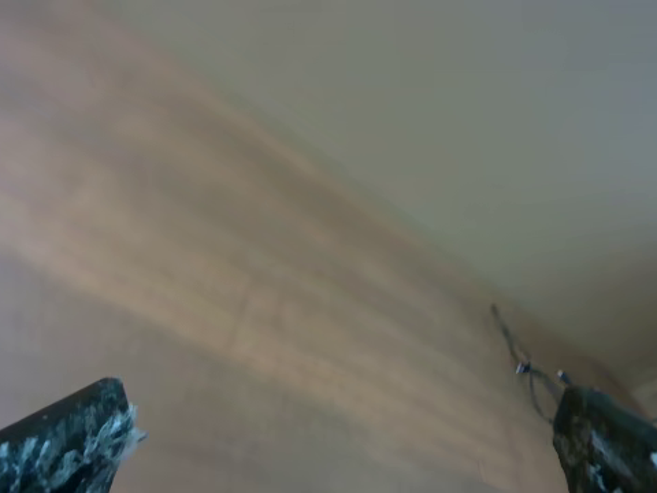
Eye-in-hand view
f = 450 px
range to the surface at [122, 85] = 493 mm
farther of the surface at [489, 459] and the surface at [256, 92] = The surface at [256, 92]
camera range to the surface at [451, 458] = 434 mm
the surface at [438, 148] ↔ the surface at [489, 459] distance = 419 mm
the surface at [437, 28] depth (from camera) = 554 mm
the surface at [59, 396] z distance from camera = 260 mm
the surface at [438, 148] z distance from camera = 654 mm
